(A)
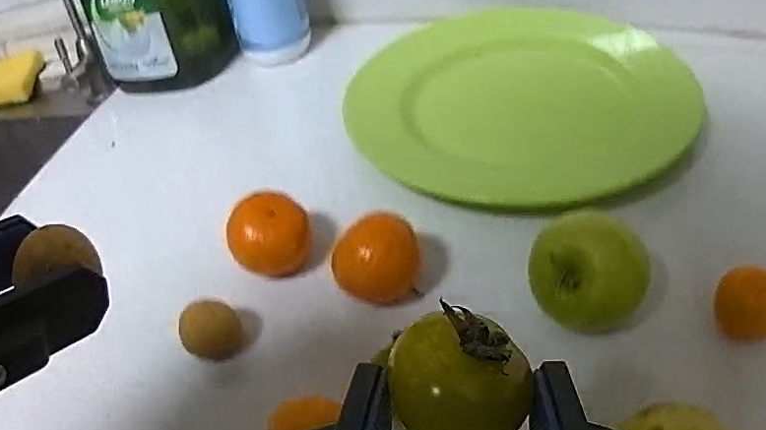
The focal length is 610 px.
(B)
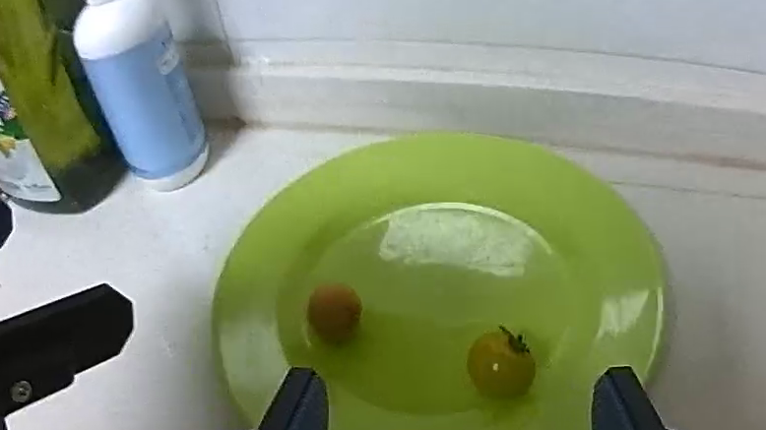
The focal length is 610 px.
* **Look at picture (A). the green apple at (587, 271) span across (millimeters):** 49
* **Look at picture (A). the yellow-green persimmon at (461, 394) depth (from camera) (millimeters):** 108
